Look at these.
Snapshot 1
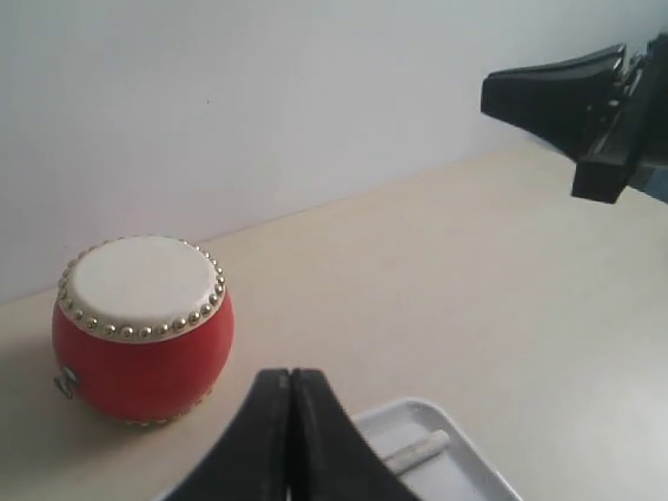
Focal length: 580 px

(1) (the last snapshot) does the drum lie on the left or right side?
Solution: Left
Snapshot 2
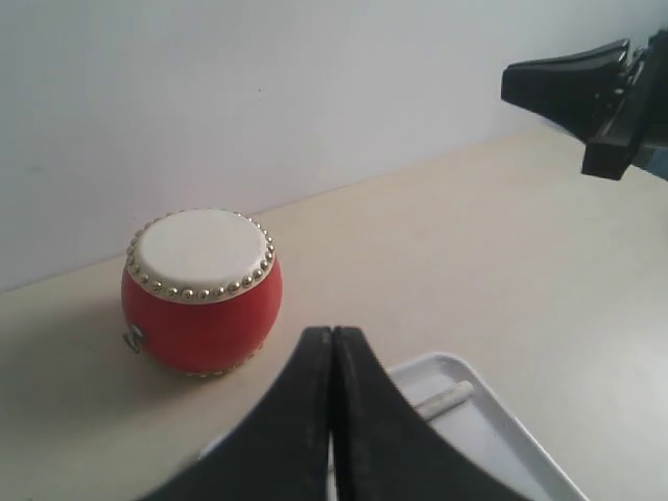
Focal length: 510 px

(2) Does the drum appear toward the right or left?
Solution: Left
